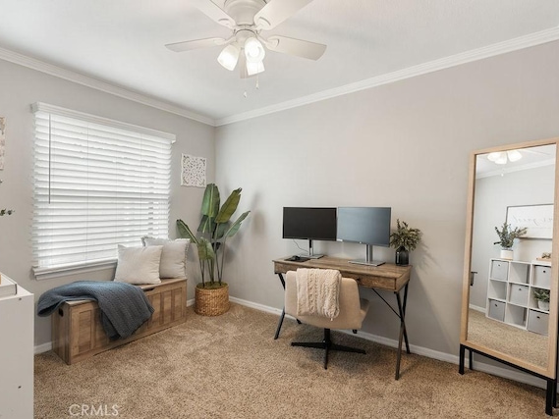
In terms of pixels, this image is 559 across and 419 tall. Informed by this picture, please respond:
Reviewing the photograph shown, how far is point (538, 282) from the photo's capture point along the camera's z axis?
212cm

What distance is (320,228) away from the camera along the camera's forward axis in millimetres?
3100

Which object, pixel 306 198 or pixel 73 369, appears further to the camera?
pixel 306 198

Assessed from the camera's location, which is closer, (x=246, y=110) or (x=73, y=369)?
(x=73, y=369)

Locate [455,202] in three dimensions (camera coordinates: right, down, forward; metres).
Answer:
(1.45, -0.06, 2.58)

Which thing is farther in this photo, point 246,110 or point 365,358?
point 246,110

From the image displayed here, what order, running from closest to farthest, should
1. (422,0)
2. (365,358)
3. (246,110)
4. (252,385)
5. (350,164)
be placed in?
(422,0) < (252,385) < (365,358) < (350,164) < (246,110)

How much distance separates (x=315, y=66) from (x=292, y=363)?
100 inches

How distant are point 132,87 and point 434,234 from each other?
327 centimetres

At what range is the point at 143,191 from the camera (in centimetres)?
343

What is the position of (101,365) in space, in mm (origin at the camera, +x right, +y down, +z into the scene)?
(-1429, 1252, 2392)

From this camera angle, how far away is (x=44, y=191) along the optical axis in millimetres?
2645

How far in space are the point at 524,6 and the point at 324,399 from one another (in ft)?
9.19

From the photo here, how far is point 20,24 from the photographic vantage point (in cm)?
203

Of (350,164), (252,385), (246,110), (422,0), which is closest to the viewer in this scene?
(422,0)

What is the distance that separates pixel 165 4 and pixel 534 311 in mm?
3138

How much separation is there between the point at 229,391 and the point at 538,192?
252 centimetres

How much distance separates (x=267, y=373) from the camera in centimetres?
235

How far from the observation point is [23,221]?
251cm

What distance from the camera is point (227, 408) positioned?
6.37ft

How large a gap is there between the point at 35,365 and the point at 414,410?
2831 mm

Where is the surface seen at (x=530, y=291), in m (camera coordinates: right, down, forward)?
(1.71, 0.56, 2.16)

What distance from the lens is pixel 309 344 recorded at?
2706 millimetres
